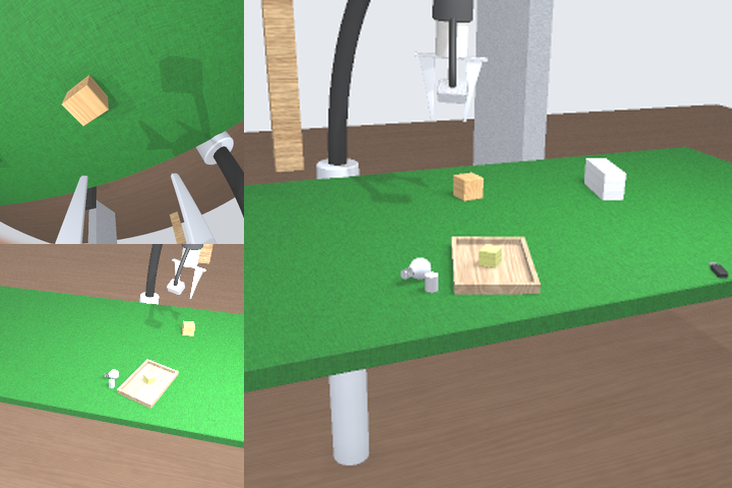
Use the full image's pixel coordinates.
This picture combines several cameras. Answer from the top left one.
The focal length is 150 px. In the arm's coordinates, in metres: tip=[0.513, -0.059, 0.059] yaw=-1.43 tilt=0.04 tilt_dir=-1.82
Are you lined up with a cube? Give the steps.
Cube: pixel (86, 101)
Going straight down, the gripper lands at: (114, 88)
Gap right in the picture ≈ -0.038 m
Gap up in the picture ≈ 0.001 m
Picture right, in the arm's axes = (cos(yaw), sin(yaw)) = (cos(-1.43), sin(-1.43)) = (0.140, -0.990)
Picture up, in the arm's axes = (-sin(yaw), cos(yaw)) = (0.990, 0.140)
Move = gap right * picture right + gap up * picture up = -0.038 * (0.140, -0.990) + 0.001 * (0.990, 0.140) = (-0.004, 0.038) m
Goal = tip + move = (0.513, -0.059) + (-0.004, 0.038) = (0.509, -0.021) m
Length of the move = sqrt((-0.004)^2 + 0.038^2) = 0.038 m
Lined up (within 0.02 m)? 0.038 >= 0.02, so no
